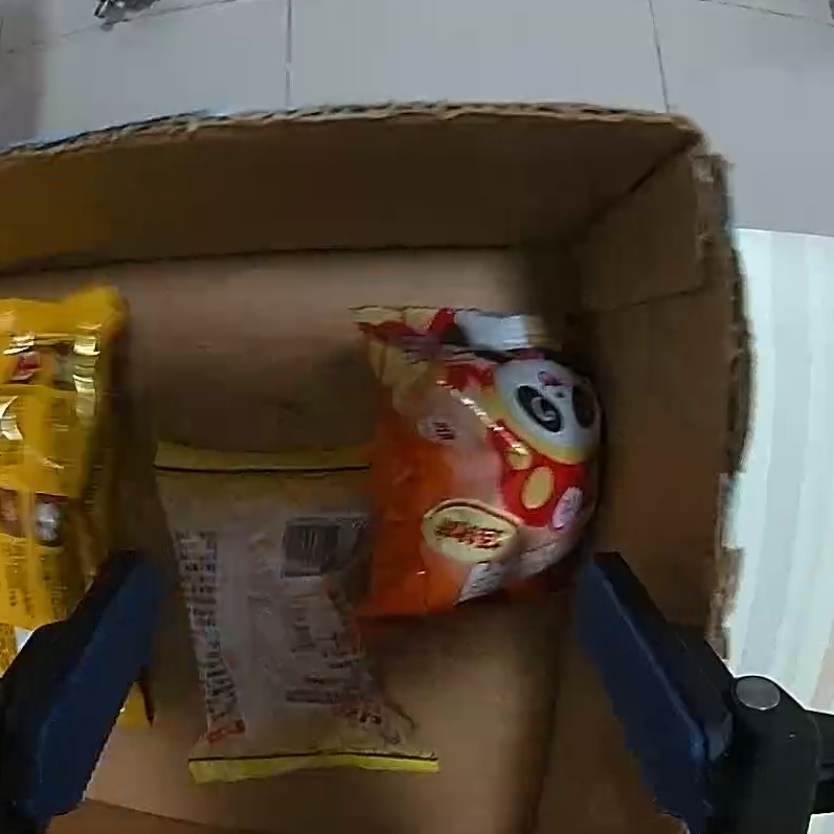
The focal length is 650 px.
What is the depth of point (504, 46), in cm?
103.4
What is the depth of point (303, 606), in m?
0.215
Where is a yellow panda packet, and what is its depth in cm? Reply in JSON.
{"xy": [23, 440], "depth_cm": 21.9}
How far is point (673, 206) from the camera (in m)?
0.133
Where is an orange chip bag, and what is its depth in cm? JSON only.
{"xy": [488, 435], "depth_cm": 17.7}
